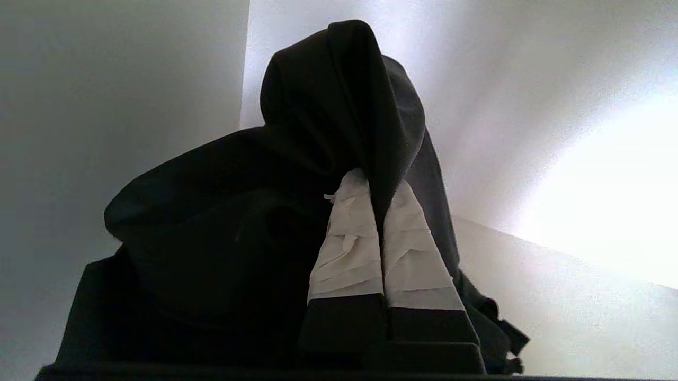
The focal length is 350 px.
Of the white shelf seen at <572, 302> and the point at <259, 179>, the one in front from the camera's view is the point at <259, 179>.
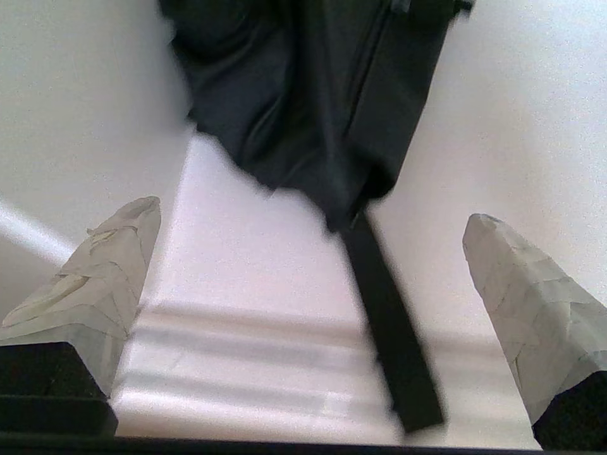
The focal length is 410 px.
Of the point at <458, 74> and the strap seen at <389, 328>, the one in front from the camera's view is the strap seen at <389, 328>.
